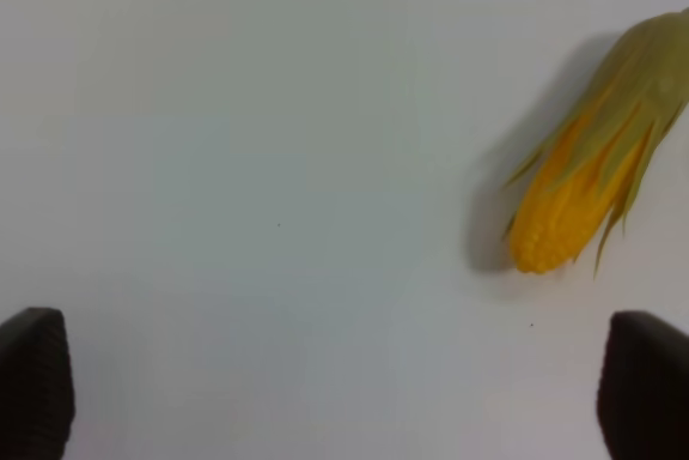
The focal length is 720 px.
how far ahead of the gripper tips is the corn along its axis
Report lengths in cm. Leave out the unit.
Answer:
23
If I wanted my jaws lined up with the corn, how far would I slide sideways (cm)? Leave out the unit. Count right as positive.
Answer:
14
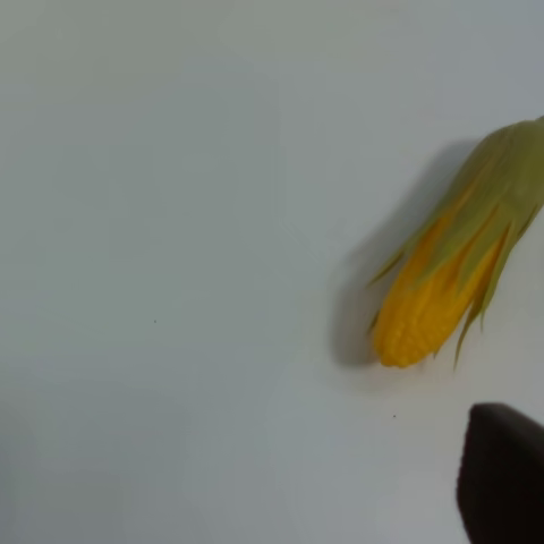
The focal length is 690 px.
how far ahead of the gripper tips is the corn located at column 457, row 254 along its axis
Report lengths in cm. Leave out the unit.
Answer:
23
If I wanted my jaws lined up with the corn located at column 457, row 254, how far would I slide sideways (cm)? Leave out the unit. Use signs: + is right.
Answer:
14
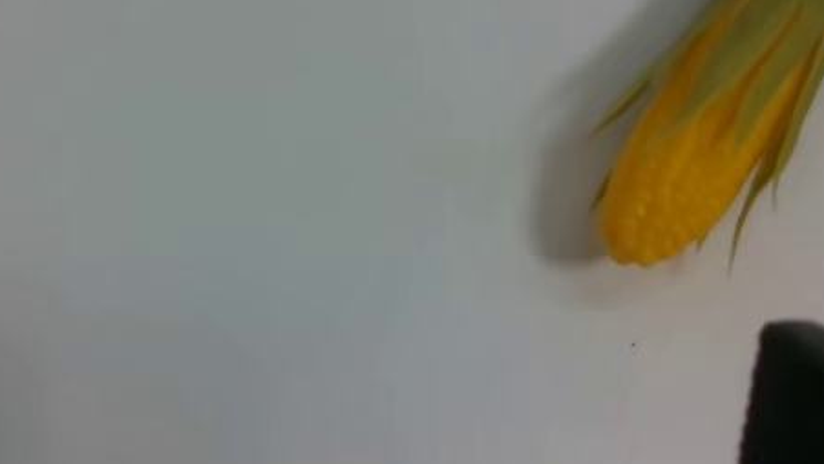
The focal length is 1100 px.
how far ahead of the gripper tips is the corn located at column 737, row 83 along its axis
Report lengths in cm. Leave out the unit.
Answer:
23
If I wanted my jaws lined up with the corn located at column 737, row 83, how far would I slide sideways (cm)? Leave out the unit. Positive means right.
Answer:
14
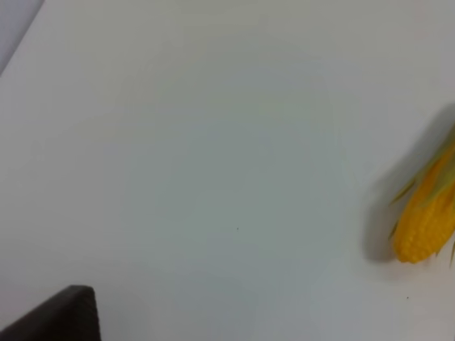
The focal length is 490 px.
how far ahead of the gripper tips is the corn located at column 453, row 183 along its axis
Report lengths in cm. Leave out the unit.
Answer:
23
If I wanted my jaws lined up with the corn located at column 453, row 183, how far would I slide sideways (cm)? Leave out the unit. Count right as positive.
Answer:
14
